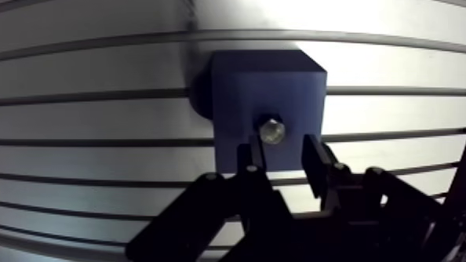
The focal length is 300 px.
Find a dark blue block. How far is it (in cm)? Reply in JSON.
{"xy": [267, 81], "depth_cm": 18.5}
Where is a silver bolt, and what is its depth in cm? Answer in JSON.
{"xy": [272, 128], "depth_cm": 19.0}
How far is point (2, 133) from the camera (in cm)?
27.5
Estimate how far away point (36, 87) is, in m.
0.254
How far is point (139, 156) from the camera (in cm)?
28.8
